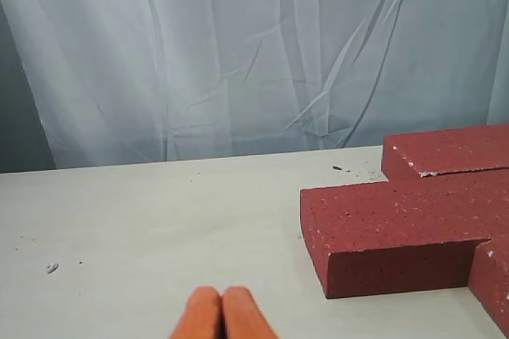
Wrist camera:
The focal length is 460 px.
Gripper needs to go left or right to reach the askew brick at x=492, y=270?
Right.
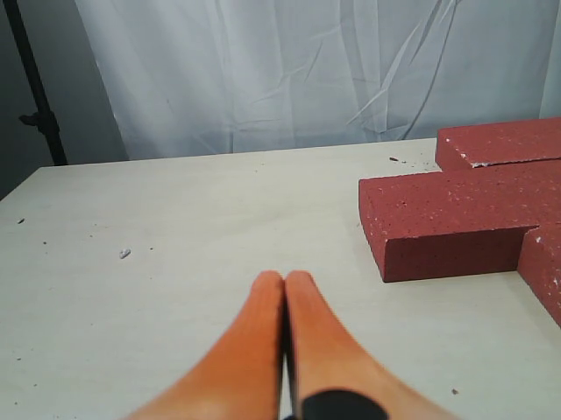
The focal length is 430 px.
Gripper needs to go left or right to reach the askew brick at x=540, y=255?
Right.
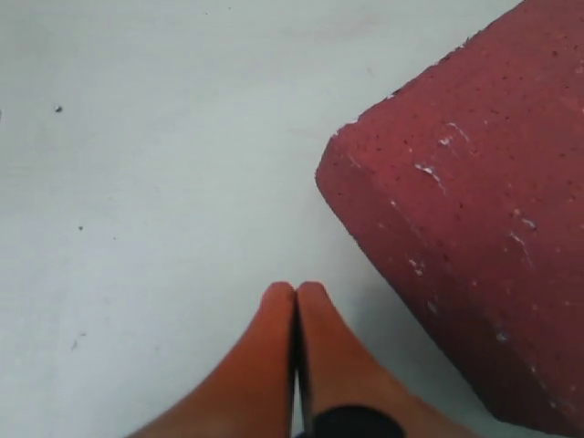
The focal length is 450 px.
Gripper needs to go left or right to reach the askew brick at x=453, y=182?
Right.
